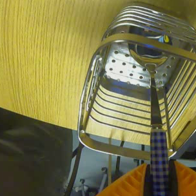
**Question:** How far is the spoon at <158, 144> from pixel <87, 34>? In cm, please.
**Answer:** 14.3 cm.

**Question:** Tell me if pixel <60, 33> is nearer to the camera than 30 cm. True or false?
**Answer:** True.

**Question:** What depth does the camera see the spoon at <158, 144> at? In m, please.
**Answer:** 0.128 m.

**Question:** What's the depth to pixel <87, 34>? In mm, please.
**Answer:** 208 mm.

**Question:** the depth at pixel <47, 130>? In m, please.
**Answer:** 0.525 m.

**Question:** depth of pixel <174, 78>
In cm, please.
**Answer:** 21.2 cm.

